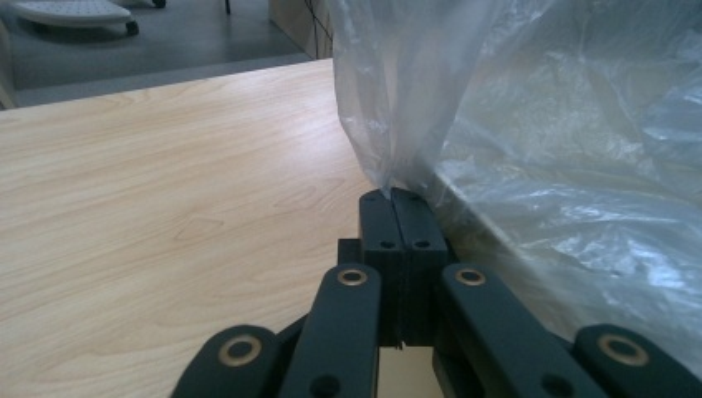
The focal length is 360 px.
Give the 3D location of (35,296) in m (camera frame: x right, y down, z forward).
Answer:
(-0.170, 0.052, 0.191)

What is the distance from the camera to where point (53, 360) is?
172 millimetres

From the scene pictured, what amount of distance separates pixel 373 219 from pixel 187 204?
0.196 meters

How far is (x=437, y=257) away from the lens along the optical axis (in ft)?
0.265

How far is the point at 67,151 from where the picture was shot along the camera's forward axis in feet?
0.874

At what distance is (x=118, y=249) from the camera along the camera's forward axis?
0.713 ft

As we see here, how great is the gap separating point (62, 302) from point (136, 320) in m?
0.042

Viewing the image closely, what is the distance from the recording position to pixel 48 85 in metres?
1.262

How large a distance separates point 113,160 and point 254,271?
0.484 feet

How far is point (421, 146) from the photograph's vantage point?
11.6cm

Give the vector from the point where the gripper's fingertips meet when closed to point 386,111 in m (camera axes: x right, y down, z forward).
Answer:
(0.001, -0.035, 0.002)

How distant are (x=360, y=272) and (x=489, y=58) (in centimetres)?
14.2

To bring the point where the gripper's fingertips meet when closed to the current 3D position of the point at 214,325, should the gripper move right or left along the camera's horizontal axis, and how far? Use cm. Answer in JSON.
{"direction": "left", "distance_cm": 8.5}

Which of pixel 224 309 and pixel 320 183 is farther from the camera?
pixel 320 183

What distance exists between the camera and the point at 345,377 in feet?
0.161

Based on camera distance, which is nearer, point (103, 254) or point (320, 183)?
point (103, 254)

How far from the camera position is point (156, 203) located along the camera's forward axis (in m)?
0.246

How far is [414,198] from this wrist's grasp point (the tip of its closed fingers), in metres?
0.013

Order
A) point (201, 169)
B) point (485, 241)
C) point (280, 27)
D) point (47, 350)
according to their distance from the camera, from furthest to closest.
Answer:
point (280, 27)
point (201, 169)
point (47, 350)
point (485, 241)

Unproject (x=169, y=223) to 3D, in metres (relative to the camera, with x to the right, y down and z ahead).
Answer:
(-0.121, 0.016, 0.236)

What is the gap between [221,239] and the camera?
234 millimetres

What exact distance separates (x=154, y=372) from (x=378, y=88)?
170 millimetres

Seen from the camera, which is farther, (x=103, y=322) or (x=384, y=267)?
(x=103, y=322)

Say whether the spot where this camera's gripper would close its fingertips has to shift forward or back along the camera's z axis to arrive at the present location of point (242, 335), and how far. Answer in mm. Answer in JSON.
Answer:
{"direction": "back", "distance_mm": 54}

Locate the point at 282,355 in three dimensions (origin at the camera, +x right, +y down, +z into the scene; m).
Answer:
(-0.011, 0.026, 0.059)

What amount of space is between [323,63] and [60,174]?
0.285 metres

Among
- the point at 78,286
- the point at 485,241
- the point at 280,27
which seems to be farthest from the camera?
the point at 280,27
